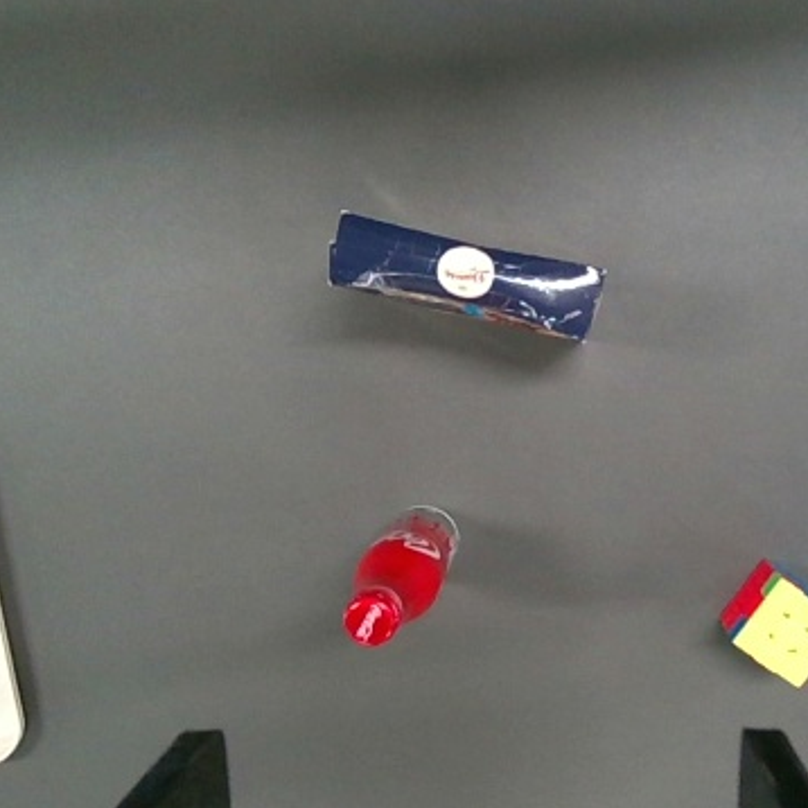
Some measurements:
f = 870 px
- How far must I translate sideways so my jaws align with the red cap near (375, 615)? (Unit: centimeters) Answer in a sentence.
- The lateral move that lines the hand up with the red cap near (375, 615) is 7.3 cm to the left.
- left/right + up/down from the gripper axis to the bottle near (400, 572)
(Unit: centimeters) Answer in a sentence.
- The sideways and vertical offset from the gripper's axis to the bottle near (400, 572) is 6.7 cm to the left and 6.4 cm down.
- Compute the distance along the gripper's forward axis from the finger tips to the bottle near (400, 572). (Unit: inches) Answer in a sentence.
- Along the tool axis, the bottle near (400, 572) sits beyond the tool tip by 13.6 in.
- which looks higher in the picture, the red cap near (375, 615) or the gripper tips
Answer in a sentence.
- In the picture, the red cap near (375, 615) appears higher than the gripper tips.
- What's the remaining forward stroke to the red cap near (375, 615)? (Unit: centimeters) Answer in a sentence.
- The axial distance from the jaws to the red cap near (375, 615) is 29.7 cm.
